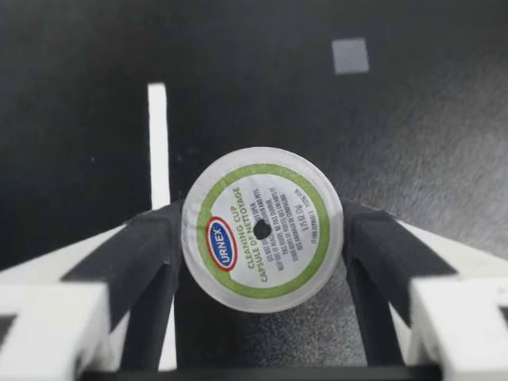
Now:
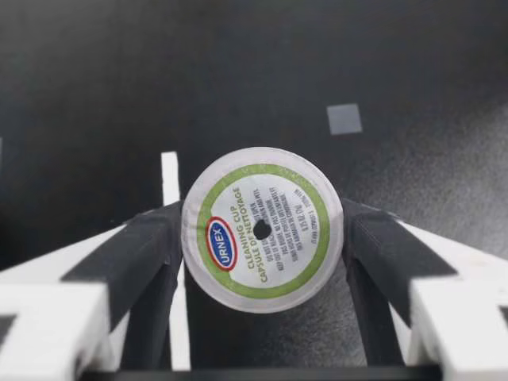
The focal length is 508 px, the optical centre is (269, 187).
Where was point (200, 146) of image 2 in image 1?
[191, 78]
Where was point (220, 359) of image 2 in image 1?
[205, 307]
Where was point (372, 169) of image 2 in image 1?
[378, 112]
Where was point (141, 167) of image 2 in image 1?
[126, 98]
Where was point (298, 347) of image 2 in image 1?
hidden
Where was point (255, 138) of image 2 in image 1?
[251, 72]
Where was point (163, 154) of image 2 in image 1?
[150, 84]
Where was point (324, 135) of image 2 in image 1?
[328, 75]
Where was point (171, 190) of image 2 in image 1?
[157, 124]
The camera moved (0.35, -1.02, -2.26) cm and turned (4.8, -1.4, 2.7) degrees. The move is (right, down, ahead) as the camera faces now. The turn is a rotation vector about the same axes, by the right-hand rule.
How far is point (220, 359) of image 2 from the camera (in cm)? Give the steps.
Match in image 1: (205, 307)
Lens distortion: small
Corrected for the turn = (205, 307) rotated by (-4.8, 1.4, -2.7) degrees = (223, 355)
Shift in y = 355 - 359 = -4 px, too small to triangulate
Estimated depth ~ 26.9 cm
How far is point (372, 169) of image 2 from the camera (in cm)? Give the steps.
Match in image 1: (378, 112)
Lens distortion: small
Corrected for the turn = (378, 112) rotated by (-4.8, 1.4, -2.7) degrees = (387, 149)
Shift in y = 149 - 169 = -20 px
Pixels from centre = 149 - 187 = -38 px
Depth = (focal length * move down - pixels from centre * move ahead) / shift = (508 * (-1.02) - (-38) * (-2.26)) / (-20) = (-518.16 - 85.88) / (-20) = -604.04 / (-20) = 30.2 cm
